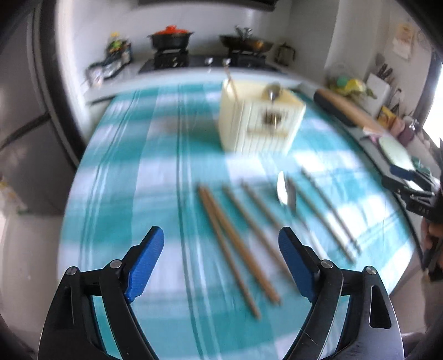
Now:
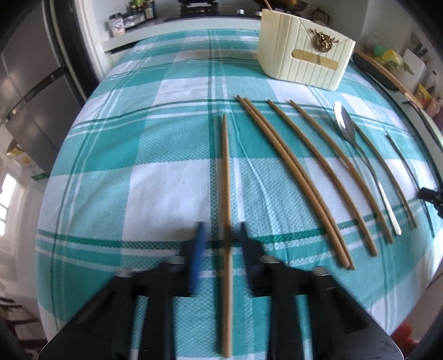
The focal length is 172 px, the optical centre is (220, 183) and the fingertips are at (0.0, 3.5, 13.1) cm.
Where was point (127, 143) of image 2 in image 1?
[121, 229]
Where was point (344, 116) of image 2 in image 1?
[288, 188]
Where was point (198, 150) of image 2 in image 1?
[172, 235]
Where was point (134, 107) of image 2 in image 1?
[120, 193]
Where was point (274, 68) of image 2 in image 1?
[230, 146]
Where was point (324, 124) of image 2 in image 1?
[268, 197]
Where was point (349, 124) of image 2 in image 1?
[291, 195]
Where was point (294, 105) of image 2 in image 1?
[244, 185]
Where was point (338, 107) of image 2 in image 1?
[282, 180]
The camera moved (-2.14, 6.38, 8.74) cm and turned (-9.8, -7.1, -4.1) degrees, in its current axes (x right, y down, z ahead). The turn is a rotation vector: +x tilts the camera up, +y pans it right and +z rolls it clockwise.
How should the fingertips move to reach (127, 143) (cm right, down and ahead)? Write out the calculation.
In image 1: (121, 229)
Lens distortion: too large to triangulate
Estimated depth ≈ 16.8 cm
Right of the camera ≈ -10.3 cm
Down from the camera ≈ -4.5 cm
From the fingertips = (right, down, depth) − fingertips = (-10.3, -4.5, 16.8) − (0.0, 3.5, 13.1) = (-10.3, -8.0, 3.7) cm
Would closing now pinch that exact spot? no
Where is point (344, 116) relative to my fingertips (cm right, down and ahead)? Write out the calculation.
In image 1: (288, 188)
Lens distortion: too large to triangulate
Estimated depth ≈ 18.2 cm
Right of the camera ≈ 17.8 cm
Down from the camera ≈ -9.6 cm
From the fingertips = (right, down, depth) − fingertips = (17.8, -9.6, 18.2) − (0.0, 3.5, 13.1) = (17.8, -13.1, 5.1) cm
Would closing now pinch that exact spot? no
